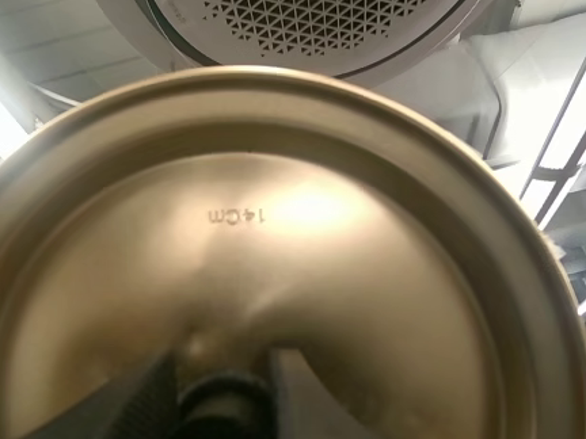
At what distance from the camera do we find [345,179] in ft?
0.454

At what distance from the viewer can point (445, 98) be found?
1877 millimetres

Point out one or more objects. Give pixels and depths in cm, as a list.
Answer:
- gold lid (251,237): 13.7 cm

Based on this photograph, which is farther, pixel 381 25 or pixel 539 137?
pixel 539 137

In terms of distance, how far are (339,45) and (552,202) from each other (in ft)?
4.803

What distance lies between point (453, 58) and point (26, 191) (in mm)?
2029

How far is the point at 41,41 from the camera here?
209.7 cm

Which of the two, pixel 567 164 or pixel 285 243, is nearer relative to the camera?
pixel 285 243

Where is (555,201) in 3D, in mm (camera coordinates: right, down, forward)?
(1125, -77, 2273)

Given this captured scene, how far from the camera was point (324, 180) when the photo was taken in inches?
5.46

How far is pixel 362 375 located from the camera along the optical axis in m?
0.134

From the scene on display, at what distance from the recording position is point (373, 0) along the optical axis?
1.131 metres

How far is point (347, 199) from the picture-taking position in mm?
138

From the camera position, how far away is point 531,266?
0.422ft

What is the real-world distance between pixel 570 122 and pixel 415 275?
6.371 feet

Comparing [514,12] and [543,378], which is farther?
[514,12]

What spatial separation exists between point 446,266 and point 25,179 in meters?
0.109

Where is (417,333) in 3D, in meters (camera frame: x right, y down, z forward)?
(0.032, 0.030, 0.134)
